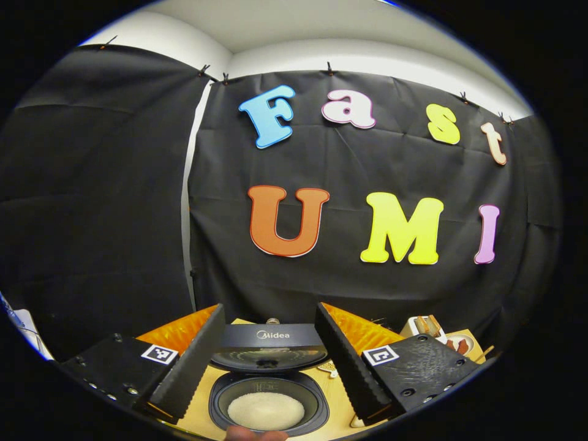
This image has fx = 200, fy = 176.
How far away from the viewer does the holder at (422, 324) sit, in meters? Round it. Maybe 0.43 meters.
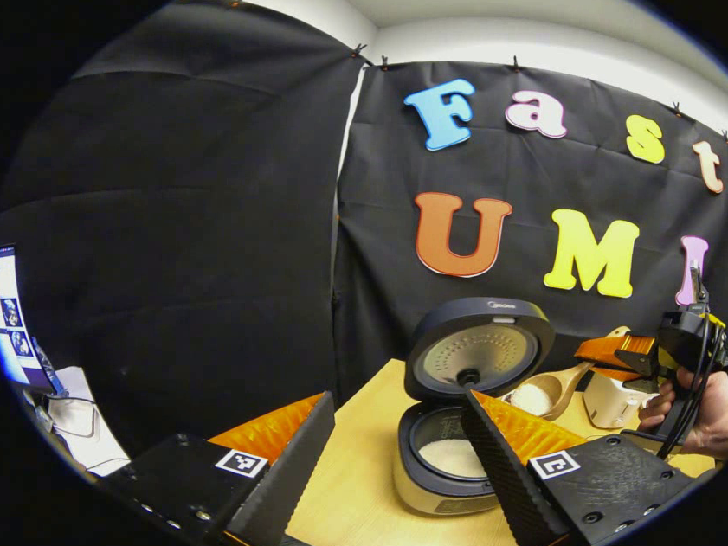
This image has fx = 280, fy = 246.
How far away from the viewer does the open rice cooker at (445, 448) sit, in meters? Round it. Maybe 0.38 meters.
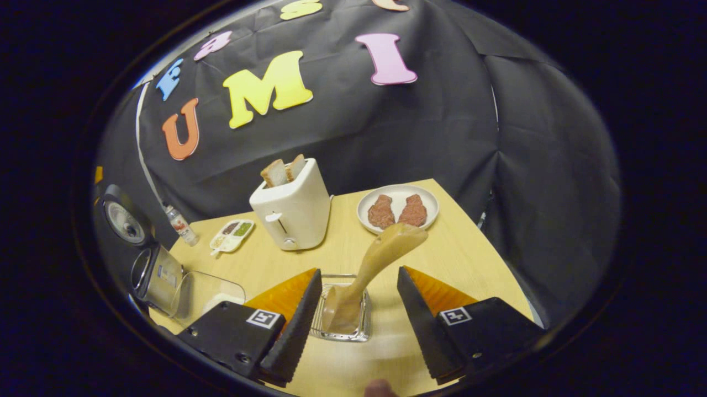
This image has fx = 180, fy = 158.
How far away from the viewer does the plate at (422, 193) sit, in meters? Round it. Maybe 0.44 meters.
